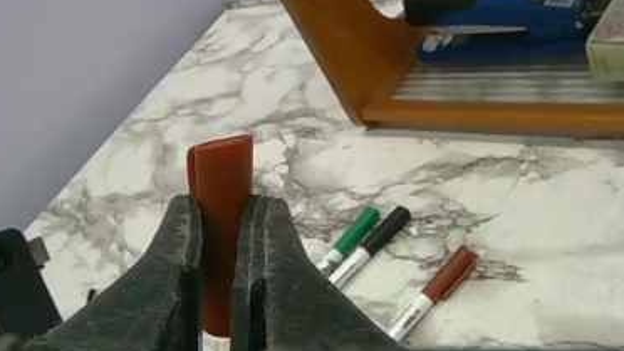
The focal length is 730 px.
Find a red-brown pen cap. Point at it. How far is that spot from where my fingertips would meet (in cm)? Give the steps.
Where the fingertips would meet: pixel (233, 212), depth ≈ 14.9 cm
Red-brown pen cap: pixel (462, 261), depth ≈ 44.7 cm
Forward = object depth − fingertip depth = 44.7 − 14.9 = 29.8 cm
Right of the fingertips ≈ 12.7 cm
Down from the fingertips ≈ 6.7 cm
Straight-line distance = √(forward² + right² + down²) = √(29.8² + 12.7² + 6.7²) = 33.1 cm
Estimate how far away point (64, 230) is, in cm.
74.7
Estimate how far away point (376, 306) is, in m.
0.47
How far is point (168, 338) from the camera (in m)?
0.08
